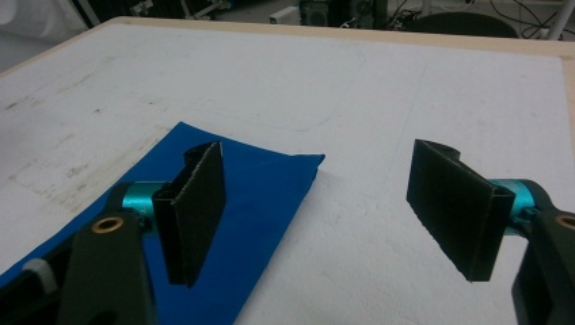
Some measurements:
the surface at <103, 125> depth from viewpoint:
355 mm
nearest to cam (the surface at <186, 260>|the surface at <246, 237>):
the surface at <186, 260>
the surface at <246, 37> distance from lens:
476 mm
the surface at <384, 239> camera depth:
199 mm
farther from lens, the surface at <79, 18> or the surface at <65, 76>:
the surface at <79, 18>
